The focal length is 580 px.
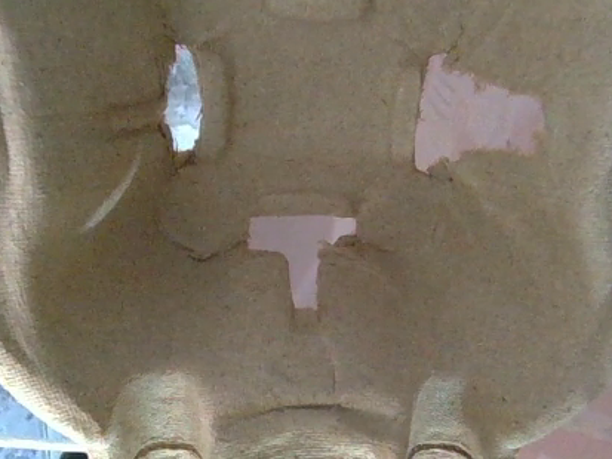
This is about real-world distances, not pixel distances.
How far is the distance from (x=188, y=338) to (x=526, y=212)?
0.209 feet

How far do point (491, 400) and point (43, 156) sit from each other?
82 mm

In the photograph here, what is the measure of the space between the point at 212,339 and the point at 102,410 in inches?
0.89

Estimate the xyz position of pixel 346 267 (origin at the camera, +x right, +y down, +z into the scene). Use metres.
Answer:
(0.008, 0.008, 0.119)

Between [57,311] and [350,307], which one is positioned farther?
[350,307]

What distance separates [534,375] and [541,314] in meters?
0.010

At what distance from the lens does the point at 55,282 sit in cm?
9.0

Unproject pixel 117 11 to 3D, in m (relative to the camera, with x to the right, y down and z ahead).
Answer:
(-0.029, -0.034, 0.093)

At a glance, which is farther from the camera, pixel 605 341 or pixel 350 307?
pixel 350 307

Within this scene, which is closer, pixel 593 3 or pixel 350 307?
pixel 593 3

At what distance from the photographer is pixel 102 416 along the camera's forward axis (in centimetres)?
9.2

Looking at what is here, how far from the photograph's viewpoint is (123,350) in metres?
0.098

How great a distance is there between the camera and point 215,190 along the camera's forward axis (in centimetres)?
11.4

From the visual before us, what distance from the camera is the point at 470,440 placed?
0.315ft

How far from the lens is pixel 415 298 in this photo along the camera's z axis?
115 millimetres

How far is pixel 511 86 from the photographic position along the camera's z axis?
100mm

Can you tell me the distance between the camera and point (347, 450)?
3.69 inches

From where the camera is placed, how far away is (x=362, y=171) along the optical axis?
120 millimetres

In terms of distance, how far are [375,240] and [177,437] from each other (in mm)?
56

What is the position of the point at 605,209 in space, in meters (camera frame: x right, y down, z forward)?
(0.045, -0.003, 0.088)

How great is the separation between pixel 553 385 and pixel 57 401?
0.079 meters
